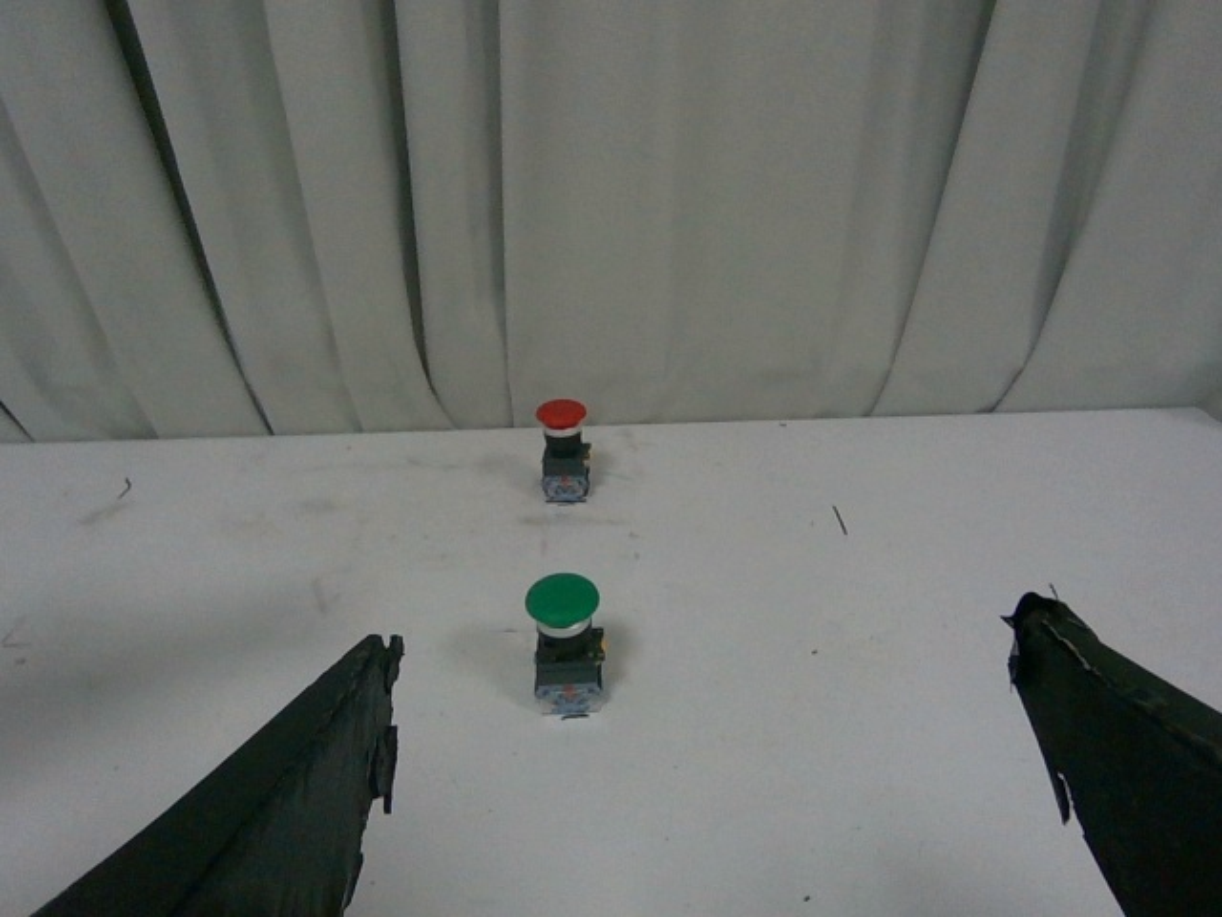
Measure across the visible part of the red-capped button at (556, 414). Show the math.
Physical size: about 3.6 cm
Edges: (537, 414), (585, 414)
Size in pixels = 585 - 537 = 48 px
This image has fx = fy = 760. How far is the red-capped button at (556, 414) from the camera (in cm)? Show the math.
Distance from the camera = focal length * physical size / size in pixels = 760 * 3.6 / 48 = 57.0 cm
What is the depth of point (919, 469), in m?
0.64
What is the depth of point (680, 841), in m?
0.36
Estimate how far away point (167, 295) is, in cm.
62.1
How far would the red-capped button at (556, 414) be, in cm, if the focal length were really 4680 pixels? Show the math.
Distance from the camera = focal length * physical size / size in pixels = 4680 * 3.6 / 48 = 351.0 cm
